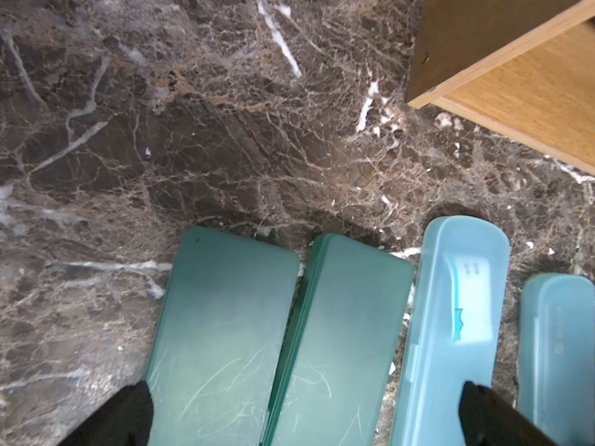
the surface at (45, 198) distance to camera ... 17 centimeters
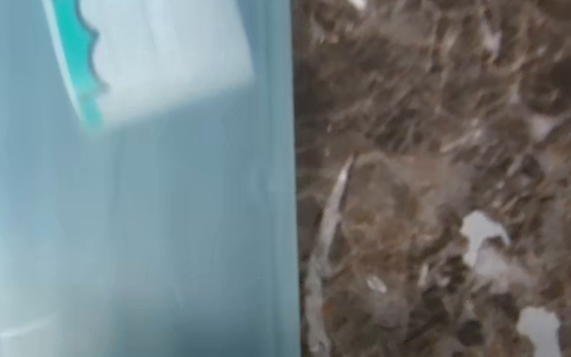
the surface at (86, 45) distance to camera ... 10 centimeters
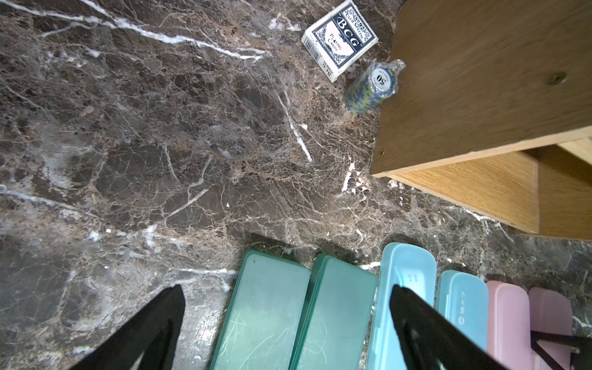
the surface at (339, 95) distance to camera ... 28 centimeters
